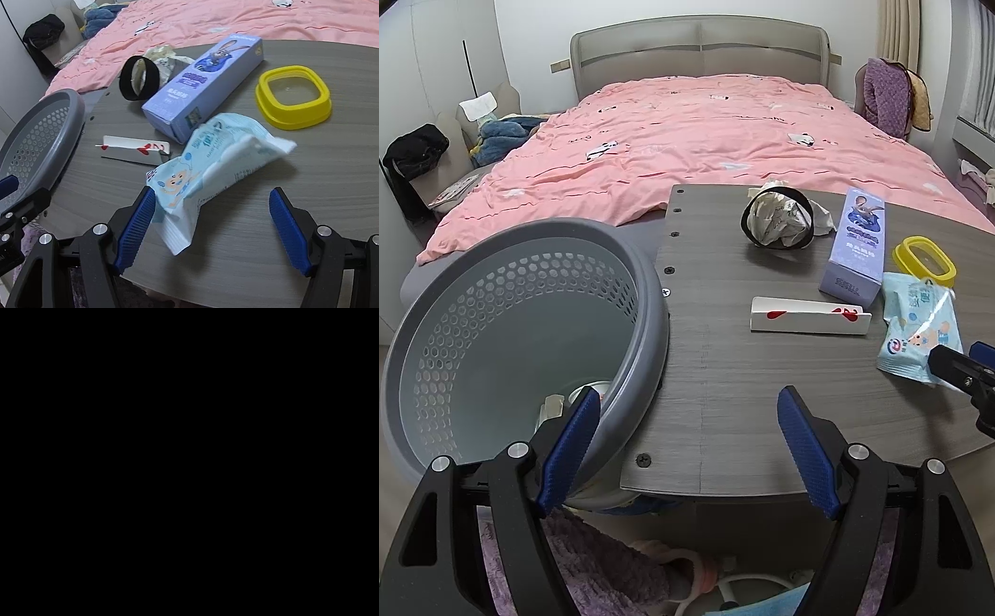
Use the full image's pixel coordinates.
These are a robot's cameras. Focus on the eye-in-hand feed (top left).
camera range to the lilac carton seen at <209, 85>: 17 cm
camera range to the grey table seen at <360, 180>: 11 cm
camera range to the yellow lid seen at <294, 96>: 17 cm
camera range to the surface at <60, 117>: 36 cm
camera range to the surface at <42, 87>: 137 cm
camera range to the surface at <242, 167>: 13 cm
